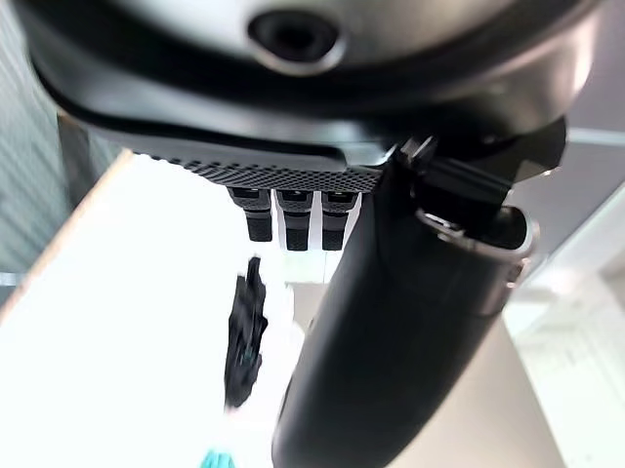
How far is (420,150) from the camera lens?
0.212ft

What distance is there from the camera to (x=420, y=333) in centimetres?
6.9

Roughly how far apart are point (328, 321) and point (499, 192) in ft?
0.168

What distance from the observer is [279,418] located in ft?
0.345

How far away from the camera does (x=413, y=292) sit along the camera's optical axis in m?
0.067

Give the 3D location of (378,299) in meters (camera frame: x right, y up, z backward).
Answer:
(0.012, -0.013, -0.070)

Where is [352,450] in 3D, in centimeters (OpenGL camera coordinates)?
(0.7, -6.0, -8.6)

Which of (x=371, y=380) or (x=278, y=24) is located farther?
(x=371, y=380)

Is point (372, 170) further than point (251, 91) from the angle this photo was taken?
Yes

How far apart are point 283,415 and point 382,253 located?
71 millimetres

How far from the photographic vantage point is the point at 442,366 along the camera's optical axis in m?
0.071

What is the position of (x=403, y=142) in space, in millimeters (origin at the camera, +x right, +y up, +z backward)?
(16, 21, -60)

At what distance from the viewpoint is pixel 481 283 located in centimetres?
6.4

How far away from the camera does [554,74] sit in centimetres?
4.9

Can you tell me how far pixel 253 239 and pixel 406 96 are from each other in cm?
13.5

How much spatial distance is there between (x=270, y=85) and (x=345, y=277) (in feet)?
0.153

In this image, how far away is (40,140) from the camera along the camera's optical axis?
0.783 metres

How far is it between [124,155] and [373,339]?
70.6 centimetres

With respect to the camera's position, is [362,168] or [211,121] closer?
[211,121]

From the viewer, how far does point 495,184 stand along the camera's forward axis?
64 mm
